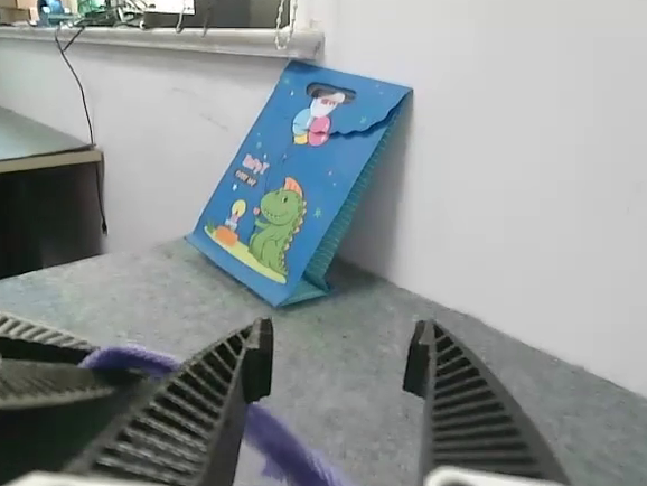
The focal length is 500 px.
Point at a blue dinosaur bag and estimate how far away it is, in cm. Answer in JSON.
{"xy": [297, 179], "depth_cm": 56.3}
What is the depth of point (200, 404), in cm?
9.6
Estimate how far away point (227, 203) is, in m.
0.615
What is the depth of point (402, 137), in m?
0.546
